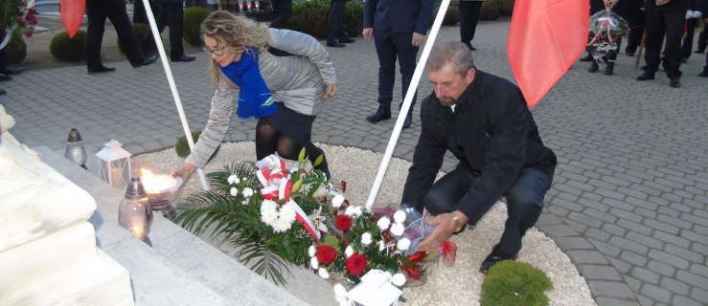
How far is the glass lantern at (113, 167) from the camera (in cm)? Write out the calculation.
Endpoints: (113, 139), (113, 186)
Real span ≈ 31.4 cm
Apparent span = 186 - 139 = 47 px
Focal length ≈ 570 px
Depth = focal length × real span / apparent span = 570 × 31.4 / 47 = 380.8 cm
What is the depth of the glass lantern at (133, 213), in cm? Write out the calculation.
Endpoints: (139, 178), (125, 229)
Real span ≈ 24.2 cm
Apparent span = √((139 - 125)² + (229 - 178)²) = 53 px
Depth = focal length × real span / apparent span = 570 × 24.2 / 53 = 260.3 cm
